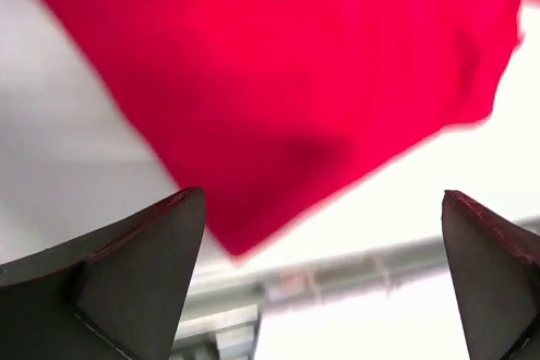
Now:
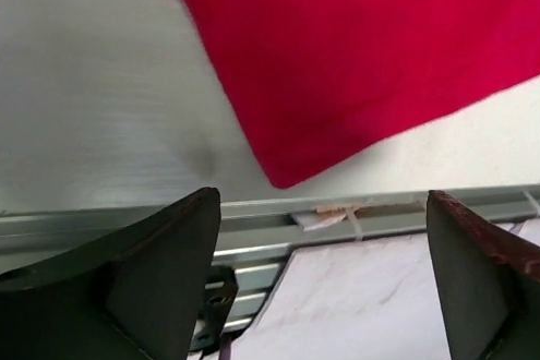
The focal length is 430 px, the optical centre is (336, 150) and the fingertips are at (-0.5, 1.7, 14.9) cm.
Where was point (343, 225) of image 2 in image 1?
[303, 289]
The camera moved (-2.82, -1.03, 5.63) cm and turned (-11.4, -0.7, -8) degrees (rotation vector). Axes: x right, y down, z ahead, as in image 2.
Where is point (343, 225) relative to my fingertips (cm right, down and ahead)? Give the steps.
Match in image 1: (303, 289)
Lens distortion: small
Corrected for the turn = (303, 289) rotated by (11.4, 0.7, 8) degrees = (297, 194)
Parallax in x = 297 - 343 = -46 px
Pixels from centre = 297 - 336 = -39 px
Depth = (focal length * move right - pixels from centre * move ahead) / parallax = (430 * (-2.82) - (-39) * 5.63) / (-46) = (-1212.6 - (-219.57)) / (-46) = -993.03 / (-46) = 21.6 cm
Right of the camera = (x - centre x) * depth / focal length = (343 - 336) * 21.6 / 430 = 0.4 cm
Down from the camera = (y - centre y) * depth / focal length = (225 - 150) * 21.6 / 430 = 3.8 cm
From the fingertips = (right, down, depth) - fingertips = (0.4, 3.8, 21.6) - (-0.5, 1.7, 14.9) = (0.9, 2.1, 6.7) cm
Between the fingers? no
